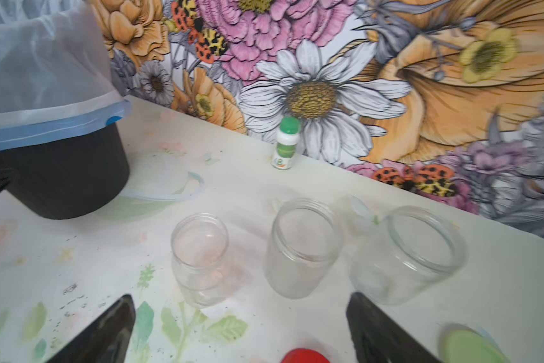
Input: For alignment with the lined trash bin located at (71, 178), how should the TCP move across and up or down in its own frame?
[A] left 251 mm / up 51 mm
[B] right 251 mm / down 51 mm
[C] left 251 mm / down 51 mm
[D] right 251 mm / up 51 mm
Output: [C] left 251 mm / down 51 mm
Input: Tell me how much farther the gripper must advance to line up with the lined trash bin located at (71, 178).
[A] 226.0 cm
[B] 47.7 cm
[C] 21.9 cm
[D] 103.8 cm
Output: [C] 21.9 cm
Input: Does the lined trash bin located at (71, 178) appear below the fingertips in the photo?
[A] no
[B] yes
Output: [A] no
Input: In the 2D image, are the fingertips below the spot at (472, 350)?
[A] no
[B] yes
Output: [A] no
